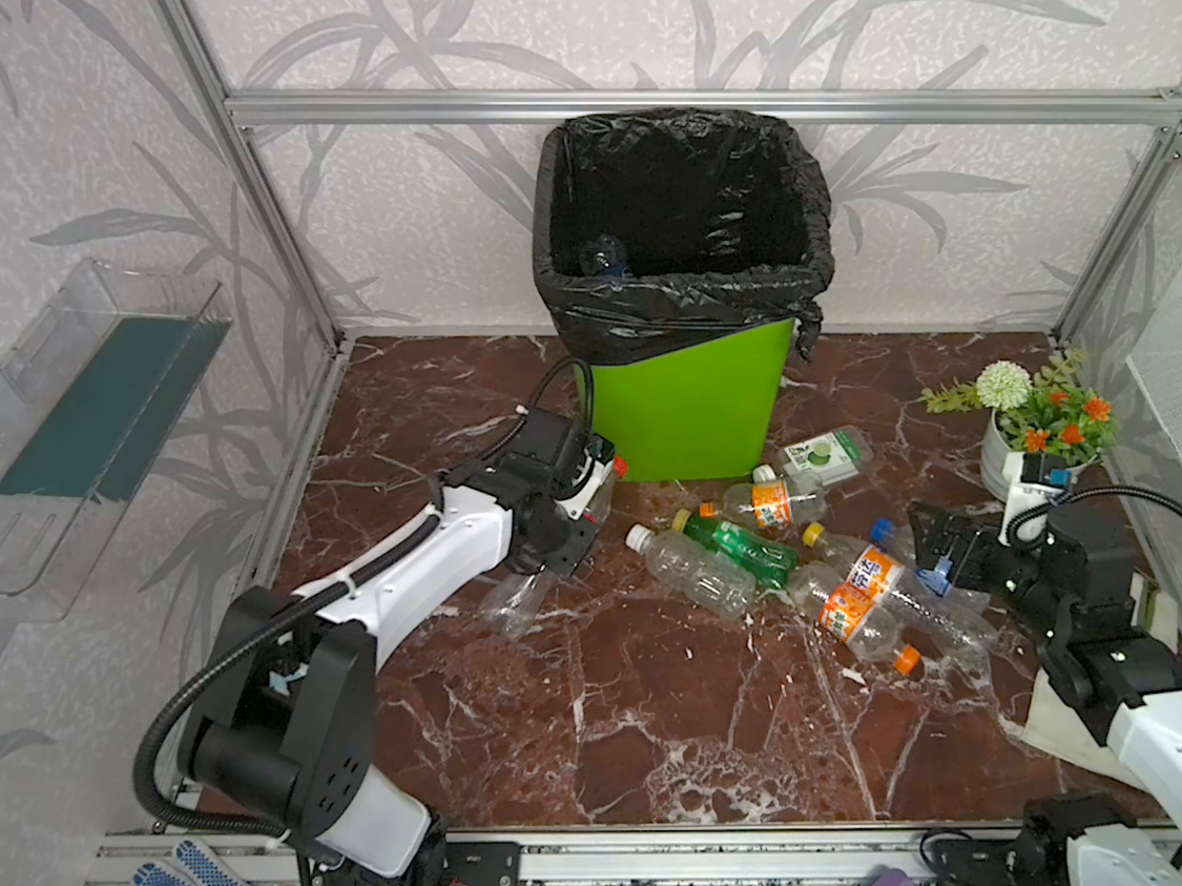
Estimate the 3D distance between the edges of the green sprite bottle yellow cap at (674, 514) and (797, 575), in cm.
16.7
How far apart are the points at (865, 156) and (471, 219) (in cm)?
56.5
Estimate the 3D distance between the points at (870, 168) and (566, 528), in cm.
65.3
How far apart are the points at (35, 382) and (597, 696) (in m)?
0.630
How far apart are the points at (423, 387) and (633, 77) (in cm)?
54.5
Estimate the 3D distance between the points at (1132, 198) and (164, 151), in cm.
123.9
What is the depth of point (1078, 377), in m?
1.241
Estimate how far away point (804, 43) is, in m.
0.938
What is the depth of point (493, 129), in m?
1.019
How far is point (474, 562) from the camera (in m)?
0.601
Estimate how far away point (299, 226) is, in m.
1.124
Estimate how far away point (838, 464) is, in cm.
103.6
